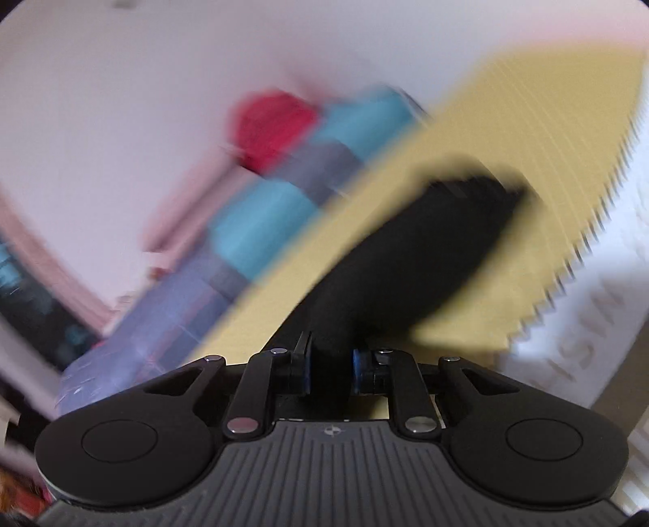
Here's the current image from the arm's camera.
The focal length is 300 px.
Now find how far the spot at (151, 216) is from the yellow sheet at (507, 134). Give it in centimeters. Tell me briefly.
Around 137.0 cm.
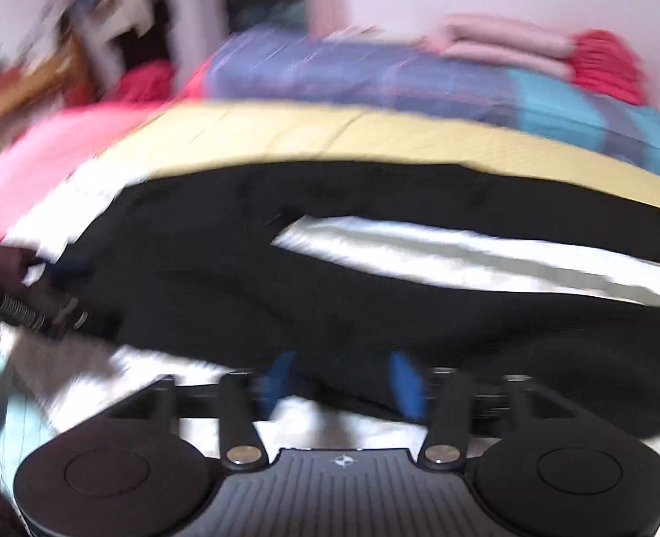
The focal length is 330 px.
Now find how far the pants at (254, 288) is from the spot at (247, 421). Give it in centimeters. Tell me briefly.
Around 17.9 cm.
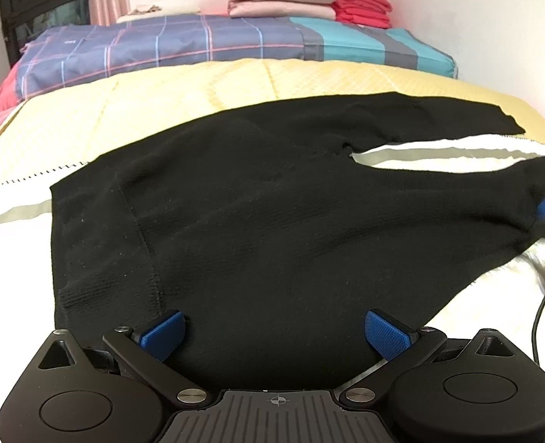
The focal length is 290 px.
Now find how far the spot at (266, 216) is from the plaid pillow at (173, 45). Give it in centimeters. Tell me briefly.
Around 82.9 cm.
